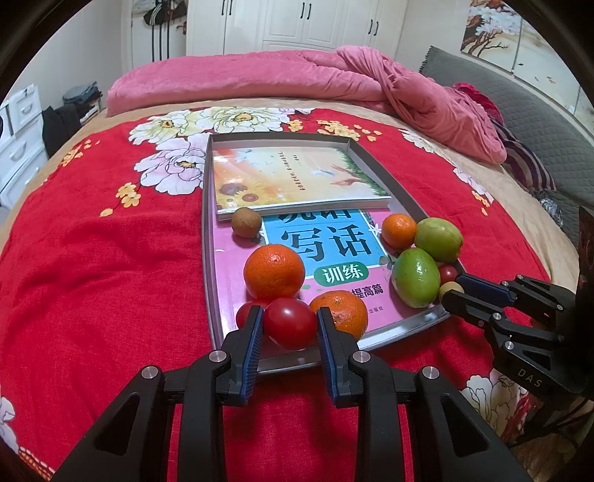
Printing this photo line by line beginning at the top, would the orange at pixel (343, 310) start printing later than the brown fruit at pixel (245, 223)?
yes
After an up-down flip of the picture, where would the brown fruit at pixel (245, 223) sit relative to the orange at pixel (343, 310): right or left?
left
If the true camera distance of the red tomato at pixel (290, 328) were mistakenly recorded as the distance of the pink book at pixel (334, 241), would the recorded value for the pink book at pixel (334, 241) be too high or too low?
too low
